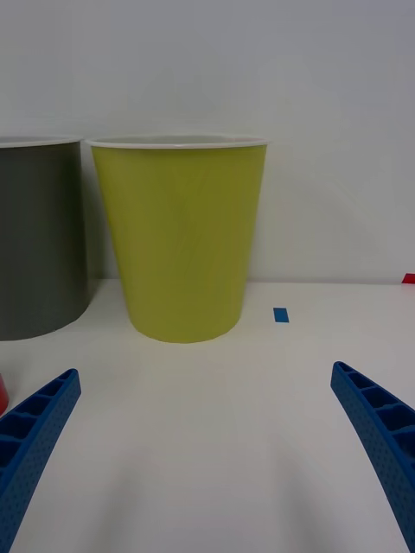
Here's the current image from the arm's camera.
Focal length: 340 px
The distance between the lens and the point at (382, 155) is 48 cm.
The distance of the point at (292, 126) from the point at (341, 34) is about 12 cm.
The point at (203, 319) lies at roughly 41 cm from the camera.
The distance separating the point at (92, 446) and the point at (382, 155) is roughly 51 cm.
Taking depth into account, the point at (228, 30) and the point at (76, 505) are 52 cm apart.
